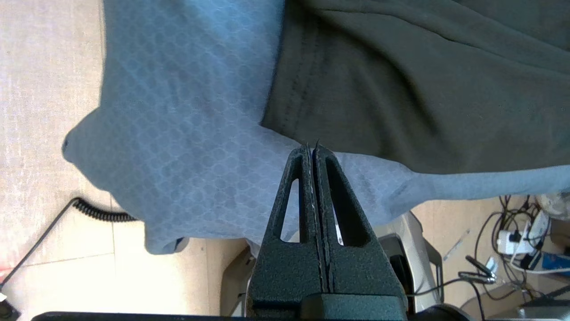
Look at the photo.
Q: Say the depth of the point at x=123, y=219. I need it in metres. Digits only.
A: 0.636
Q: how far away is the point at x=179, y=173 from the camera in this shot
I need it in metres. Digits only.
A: 0.173
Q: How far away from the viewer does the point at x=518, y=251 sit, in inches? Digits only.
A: 45.0
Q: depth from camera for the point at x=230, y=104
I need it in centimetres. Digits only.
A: 16.2
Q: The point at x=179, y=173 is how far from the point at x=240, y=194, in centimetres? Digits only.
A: 3.8
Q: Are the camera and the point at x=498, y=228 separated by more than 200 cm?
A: no
